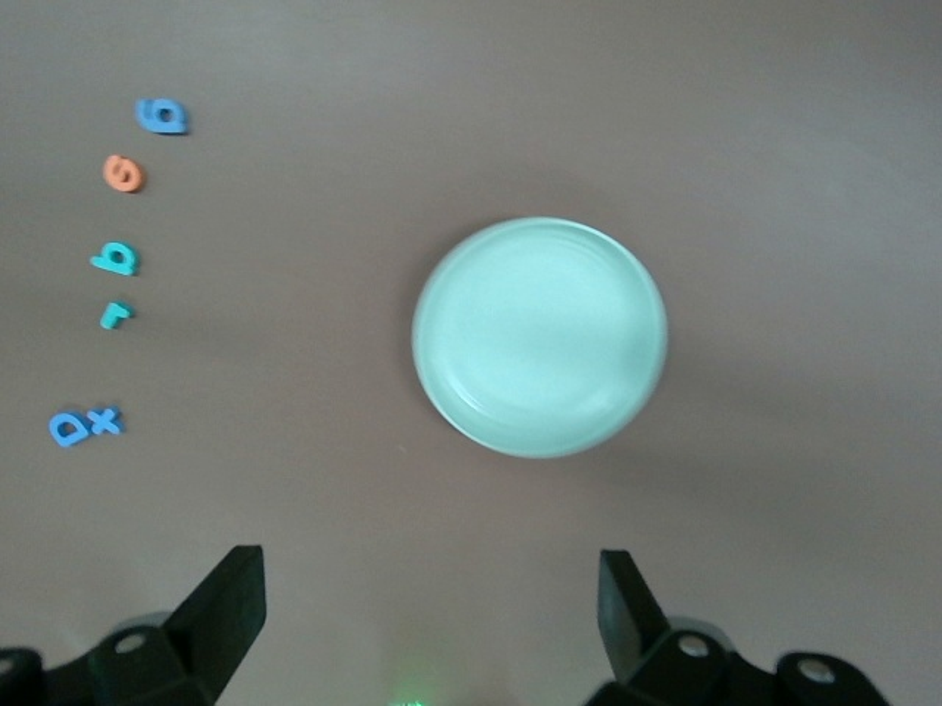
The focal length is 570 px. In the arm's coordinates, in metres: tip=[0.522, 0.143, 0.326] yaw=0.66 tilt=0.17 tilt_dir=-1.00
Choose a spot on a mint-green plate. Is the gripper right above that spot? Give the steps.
Mint-green plate: pixel (540, 322)
Where the gripper would land: (462, 319)
Error right in the image ≈ 0.064 m
Error up in the image ≈ -0.004 m
Image right, in the arm's axes = (cos(yaw), sin(yaw)) = (cos(0.66), sin(0.66)) = (0.790, 0.613)
Image up, in the arm's axes = (-sin(yaw), cos(yaw)) = (-0.613, 0.790)
Move = error right × image right + error up × image up = 0.064 × (0.790, 0.613) + (-0.004) × (-0.613, 0.790) = (0.053, 0.036) m
New position = tip + move = (0.522, 0.143) + (0.053, 0.036) = (0.575, 0.179) m
Distance to move = √(0.053² + 0.036²) = 0.064 m
Lined up (within 0.02 m)? 0.064 ≥ 0.02, so no
